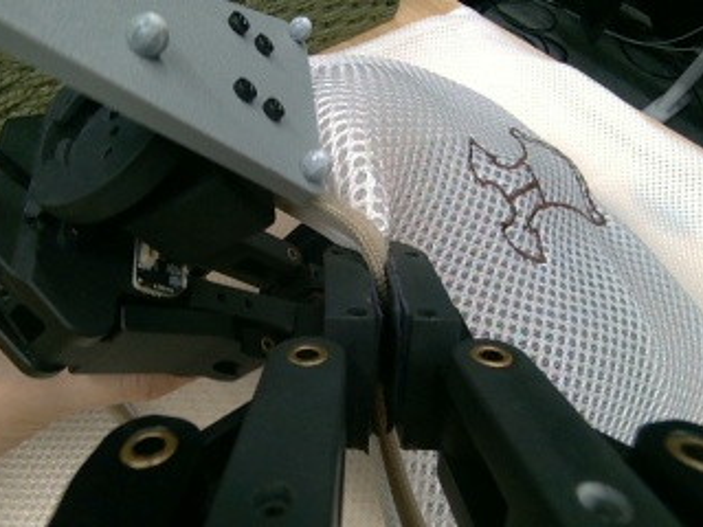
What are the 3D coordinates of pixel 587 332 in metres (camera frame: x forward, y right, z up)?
(0.172, 0.083, -0.024)

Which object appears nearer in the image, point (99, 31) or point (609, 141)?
point (99, 31)

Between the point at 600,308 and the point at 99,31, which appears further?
the point at 600,308

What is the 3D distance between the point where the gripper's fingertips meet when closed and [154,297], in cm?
5.3

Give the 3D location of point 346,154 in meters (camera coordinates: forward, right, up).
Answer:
(0.136, -0.002, 0.031)

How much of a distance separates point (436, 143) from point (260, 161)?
0.100m

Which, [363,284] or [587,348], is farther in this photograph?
[587,348]

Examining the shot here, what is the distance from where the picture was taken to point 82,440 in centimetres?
20.3

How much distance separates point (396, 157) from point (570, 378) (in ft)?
0.310

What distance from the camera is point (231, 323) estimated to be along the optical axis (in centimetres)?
13.4

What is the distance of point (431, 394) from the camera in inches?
3.20

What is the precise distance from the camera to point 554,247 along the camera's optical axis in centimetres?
19.0

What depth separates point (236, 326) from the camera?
0.136 m

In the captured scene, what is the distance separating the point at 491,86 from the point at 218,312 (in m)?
0.307

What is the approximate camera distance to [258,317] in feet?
0.461

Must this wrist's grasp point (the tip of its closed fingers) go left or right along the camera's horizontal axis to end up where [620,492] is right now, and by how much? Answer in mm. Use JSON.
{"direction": "right", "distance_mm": 24}

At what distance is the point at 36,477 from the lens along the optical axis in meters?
0.195

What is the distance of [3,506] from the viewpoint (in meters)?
0.189

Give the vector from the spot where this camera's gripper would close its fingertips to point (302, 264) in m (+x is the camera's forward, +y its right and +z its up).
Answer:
(0.062, -0.022, 0.006)

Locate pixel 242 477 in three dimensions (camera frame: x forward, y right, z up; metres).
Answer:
(0.050, -0.012, -0.023)

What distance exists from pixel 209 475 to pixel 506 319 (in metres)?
0.126

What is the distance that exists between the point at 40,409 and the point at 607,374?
0.585 feet

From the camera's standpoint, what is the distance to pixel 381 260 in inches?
4.17

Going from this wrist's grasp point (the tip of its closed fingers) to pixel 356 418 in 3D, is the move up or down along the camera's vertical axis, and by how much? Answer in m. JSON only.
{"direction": "down", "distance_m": 0.019}

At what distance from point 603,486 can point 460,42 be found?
39.2cm

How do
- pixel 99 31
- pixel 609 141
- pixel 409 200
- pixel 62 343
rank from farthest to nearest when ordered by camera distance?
pixel 609 141 > pixel 409 200 > pixel 62 343 > pixel 99 31

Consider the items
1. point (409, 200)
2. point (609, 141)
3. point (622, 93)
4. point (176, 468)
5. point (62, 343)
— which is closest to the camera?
point (176, 468)
